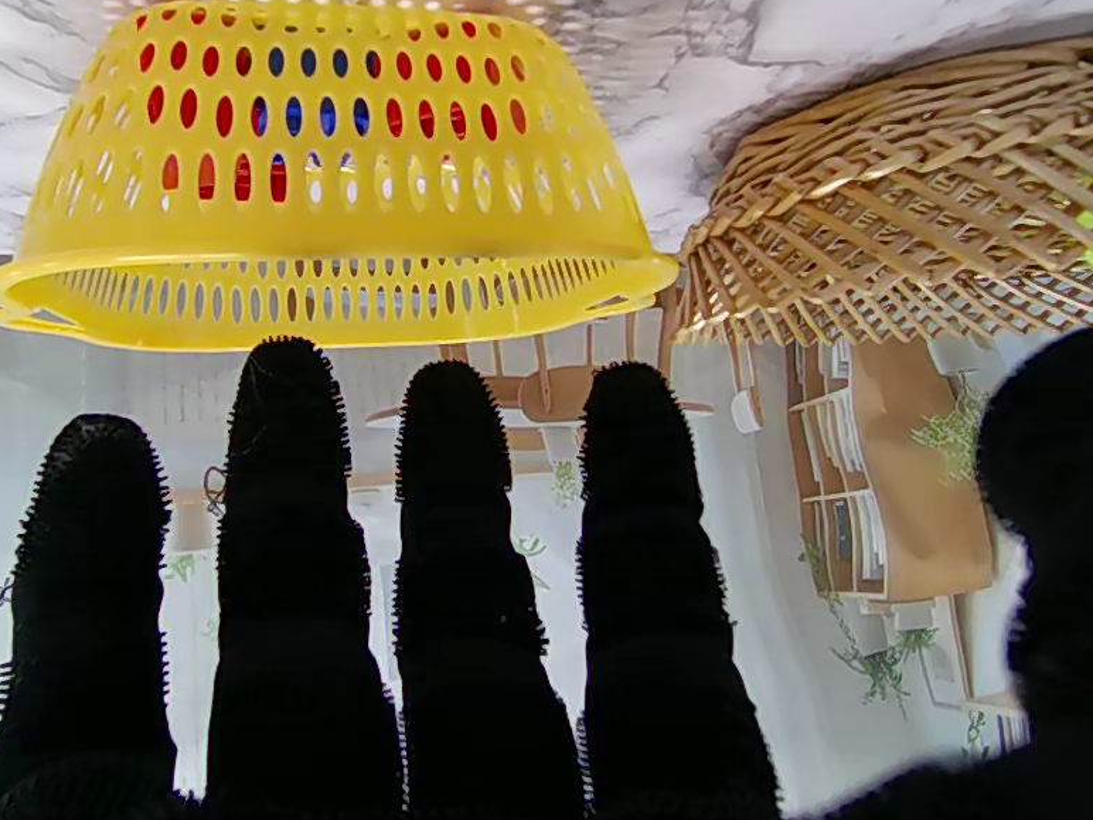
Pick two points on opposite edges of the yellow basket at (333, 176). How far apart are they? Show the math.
Physical size ≈ 12.8 cm
Edges: (41, 176), (625, 176)
Size in pixels = 625 - 41 = 584 px
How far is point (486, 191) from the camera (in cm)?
16.1
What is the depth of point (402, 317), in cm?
30.5
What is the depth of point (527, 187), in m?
0.165
